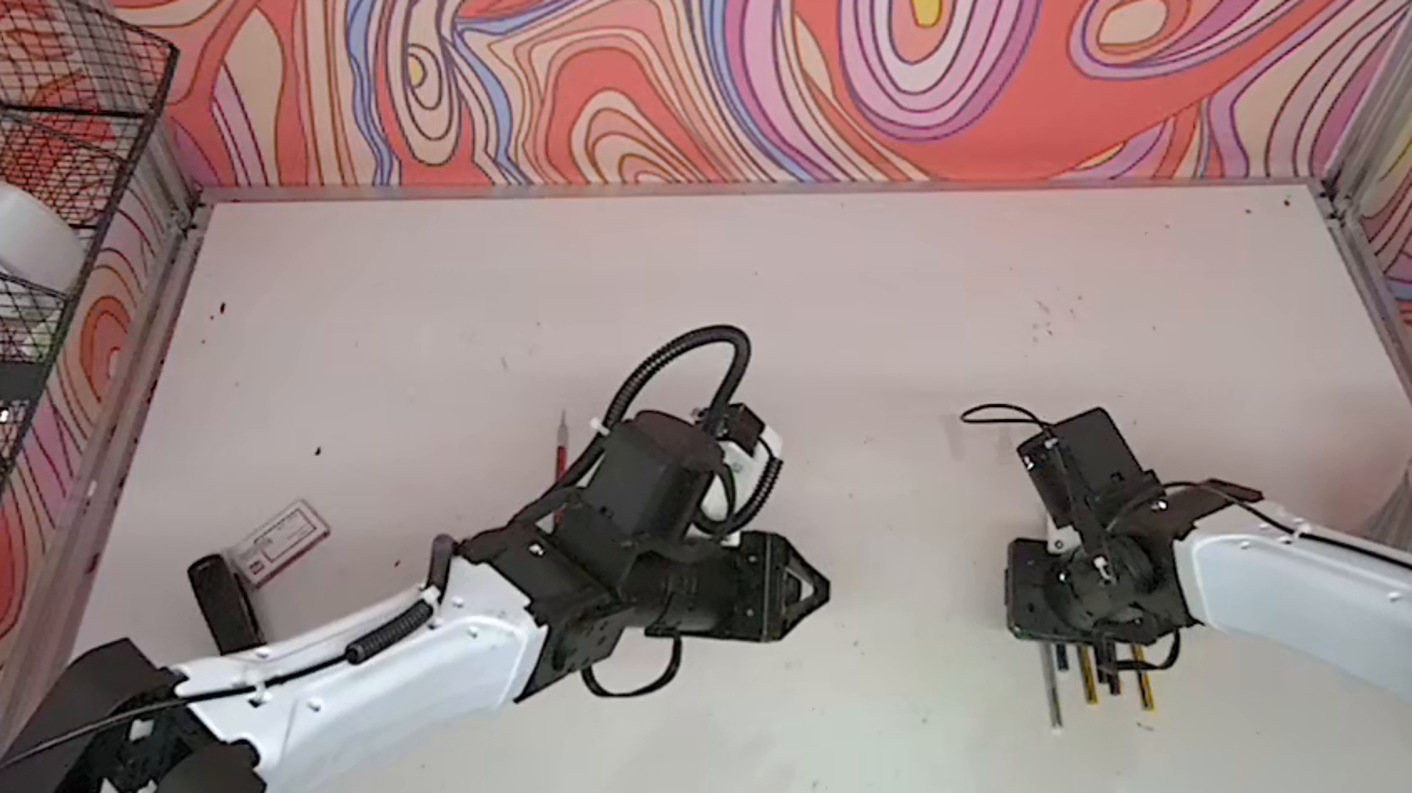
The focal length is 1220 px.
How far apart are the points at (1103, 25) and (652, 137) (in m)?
0.44
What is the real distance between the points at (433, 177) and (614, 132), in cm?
19.2
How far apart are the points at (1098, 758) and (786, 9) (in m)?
0.68
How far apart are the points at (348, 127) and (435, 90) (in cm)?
10.2
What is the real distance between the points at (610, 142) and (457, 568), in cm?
68.3
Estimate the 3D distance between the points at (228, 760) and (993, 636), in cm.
62.5
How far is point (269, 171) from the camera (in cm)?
124.8
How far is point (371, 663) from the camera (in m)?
0.52
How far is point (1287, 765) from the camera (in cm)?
87.1
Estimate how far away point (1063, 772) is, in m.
0.88
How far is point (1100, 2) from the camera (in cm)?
111.3
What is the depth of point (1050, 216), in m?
1.23
